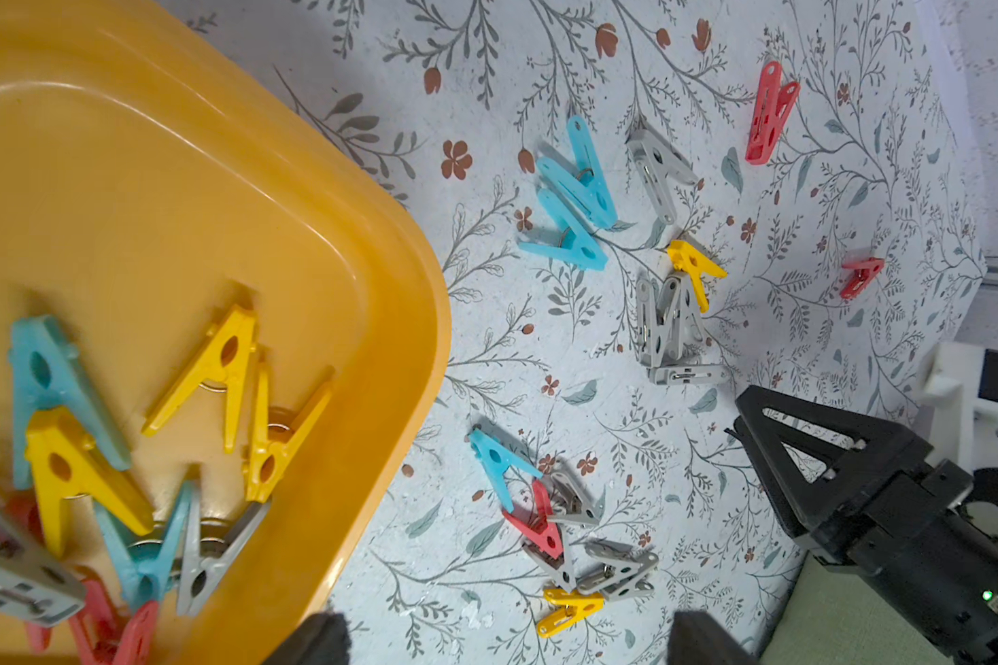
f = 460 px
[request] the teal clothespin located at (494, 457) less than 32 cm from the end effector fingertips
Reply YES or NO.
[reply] YES.
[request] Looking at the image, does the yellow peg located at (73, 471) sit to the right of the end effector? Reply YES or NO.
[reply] NO.
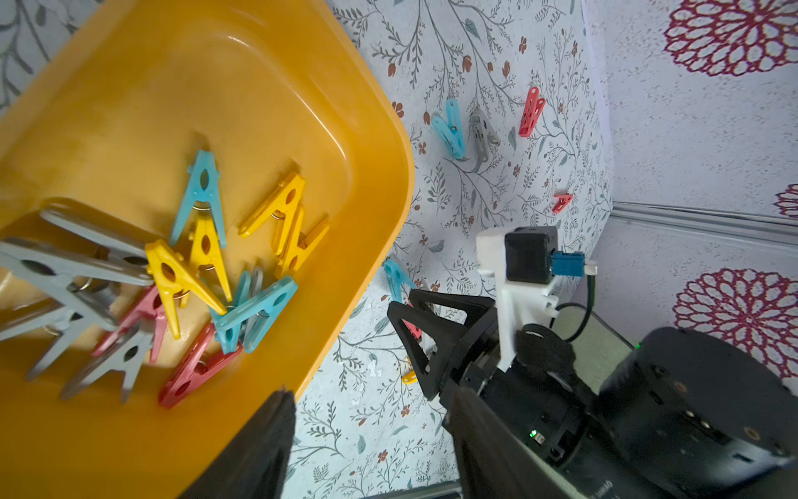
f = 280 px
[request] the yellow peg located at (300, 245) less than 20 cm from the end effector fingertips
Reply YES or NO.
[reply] YES.
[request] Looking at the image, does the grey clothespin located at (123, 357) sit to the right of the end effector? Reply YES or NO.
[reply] NO.
